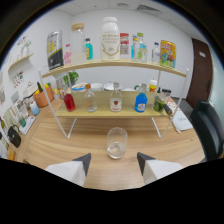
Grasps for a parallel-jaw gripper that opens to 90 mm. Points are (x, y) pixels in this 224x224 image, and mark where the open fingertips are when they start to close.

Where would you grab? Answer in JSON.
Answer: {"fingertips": [[104, 139], [130, 141]]}

